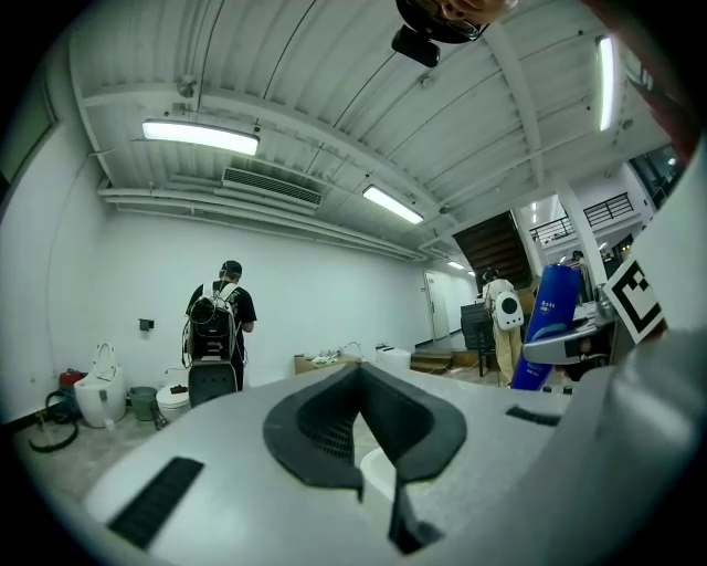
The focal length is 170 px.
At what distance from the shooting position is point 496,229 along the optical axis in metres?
2.882

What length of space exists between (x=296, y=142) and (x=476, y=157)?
2.272 metres

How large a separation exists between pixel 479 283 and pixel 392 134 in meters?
4.302

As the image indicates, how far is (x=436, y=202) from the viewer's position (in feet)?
7.777

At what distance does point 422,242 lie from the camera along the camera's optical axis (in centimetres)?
415.2

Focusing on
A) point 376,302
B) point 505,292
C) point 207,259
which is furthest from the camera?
point 376,302

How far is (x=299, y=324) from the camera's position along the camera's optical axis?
236.7 cm

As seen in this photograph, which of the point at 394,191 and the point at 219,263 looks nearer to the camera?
the point at 219,263

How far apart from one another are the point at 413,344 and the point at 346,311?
81.00 inches

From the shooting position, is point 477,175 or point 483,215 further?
point 483,215

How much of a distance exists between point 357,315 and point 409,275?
2.063 meters

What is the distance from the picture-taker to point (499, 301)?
4.933ft

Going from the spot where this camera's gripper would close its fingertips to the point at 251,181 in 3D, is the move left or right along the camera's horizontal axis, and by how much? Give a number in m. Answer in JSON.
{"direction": "left", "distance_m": 1.249}

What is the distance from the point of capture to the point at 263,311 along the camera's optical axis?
211.7 cm

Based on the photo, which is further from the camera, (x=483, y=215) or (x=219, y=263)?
(x=483, y=215)

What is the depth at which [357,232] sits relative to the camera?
287.1cm

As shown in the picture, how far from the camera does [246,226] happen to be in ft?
7.134

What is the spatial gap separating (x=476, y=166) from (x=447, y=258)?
3099 mm

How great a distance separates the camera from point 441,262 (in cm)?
522.0

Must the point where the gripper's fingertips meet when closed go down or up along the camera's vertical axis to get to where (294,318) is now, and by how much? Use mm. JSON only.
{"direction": "down", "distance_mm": 524}

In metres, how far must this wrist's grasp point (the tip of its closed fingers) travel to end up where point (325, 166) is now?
2.273

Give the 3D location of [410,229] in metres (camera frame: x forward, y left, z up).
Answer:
(3.463, -1.219, 1.107)

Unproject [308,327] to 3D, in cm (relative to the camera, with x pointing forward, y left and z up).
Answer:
(243.0, 69.8, -73.1)

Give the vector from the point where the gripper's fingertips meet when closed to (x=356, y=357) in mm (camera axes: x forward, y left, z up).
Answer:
(1843, -11, -914)

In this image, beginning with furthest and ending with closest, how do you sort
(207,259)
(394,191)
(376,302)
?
1. (376,302)
2. (394,191)
3. (207,259)

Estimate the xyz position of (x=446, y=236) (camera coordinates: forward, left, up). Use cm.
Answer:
(327.7, -199.3, 95.0)

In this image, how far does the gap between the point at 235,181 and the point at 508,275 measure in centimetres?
568.9
